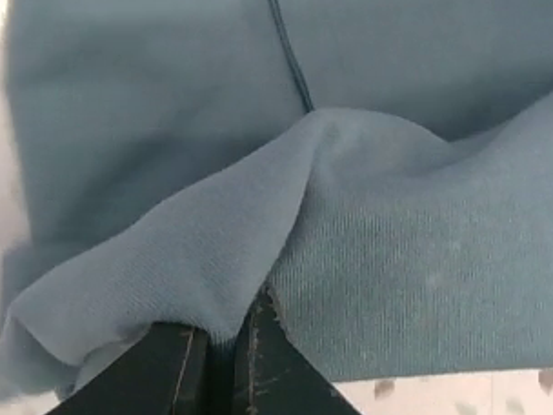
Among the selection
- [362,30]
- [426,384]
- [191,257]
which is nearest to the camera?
[191,257]

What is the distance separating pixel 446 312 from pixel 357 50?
117 mm

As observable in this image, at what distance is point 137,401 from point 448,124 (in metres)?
0.22

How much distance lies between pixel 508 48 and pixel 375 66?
0.07 m

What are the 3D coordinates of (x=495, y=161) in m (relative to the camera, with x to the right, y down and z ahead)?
(0.061, -0.013, 0.198)

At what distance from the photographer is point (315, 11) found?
0.822ft

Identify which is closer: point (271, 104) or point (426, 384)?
point (271, 104)

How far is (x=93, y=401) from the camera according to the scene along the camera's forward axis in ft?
0.28

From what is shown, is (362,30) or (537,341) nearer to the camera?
(537,341)

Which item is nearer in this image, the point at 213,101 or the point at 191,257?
the point at 191,257

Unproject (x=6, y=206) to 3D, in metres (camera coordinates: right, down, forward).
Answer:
(-0.082, 0.000, 0.215)

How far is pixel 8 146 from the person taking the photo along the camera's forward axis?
213 millimetres

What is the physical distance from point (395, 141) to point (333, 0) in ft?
0.29

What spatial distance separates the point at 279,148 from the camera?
0.16m

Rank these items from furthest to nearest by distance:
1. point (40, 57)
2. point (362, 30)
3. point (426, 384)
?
point (426, 384), point (362, 30), point (40, 57)

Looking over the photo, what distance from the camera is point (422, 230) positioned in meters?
0.18

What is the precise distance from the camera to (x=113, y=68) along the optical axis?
223mm

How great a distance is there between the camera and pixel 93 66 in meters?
0.22

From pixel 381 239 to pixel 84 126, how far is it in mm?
104

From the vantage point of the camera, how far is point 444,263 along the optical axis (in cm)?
18.0

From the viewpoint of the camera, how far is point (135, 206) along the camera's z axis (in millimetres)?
233

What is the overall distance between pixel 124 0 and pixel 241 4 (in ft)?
0.13

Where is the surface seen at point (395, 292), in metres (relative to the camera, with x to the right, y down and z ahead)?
(0.029, 0.021, 0.175)
